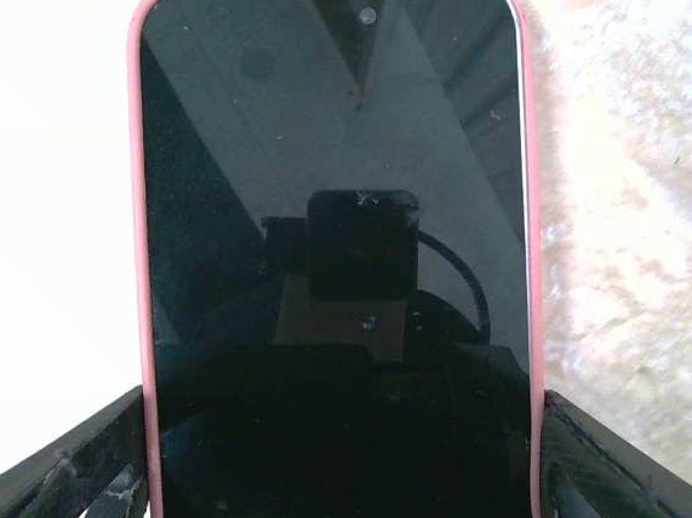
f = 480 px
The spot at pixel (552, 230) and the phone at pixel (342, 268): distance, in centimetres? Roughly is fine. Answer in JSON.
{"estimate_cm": 5}
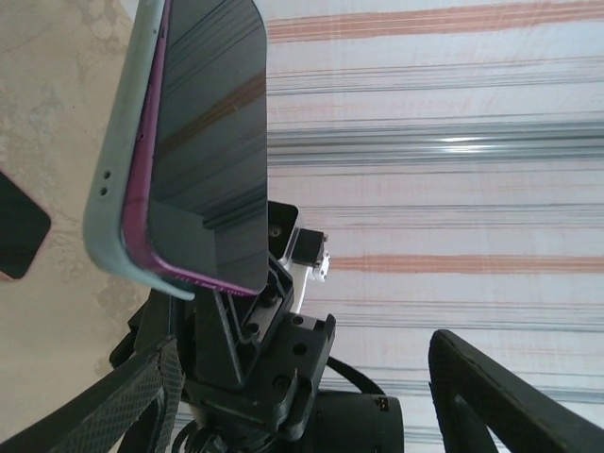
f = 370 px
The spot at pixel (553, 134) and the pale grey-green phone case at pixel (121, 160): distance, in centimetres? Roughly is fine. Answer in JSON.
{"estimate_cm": 86}
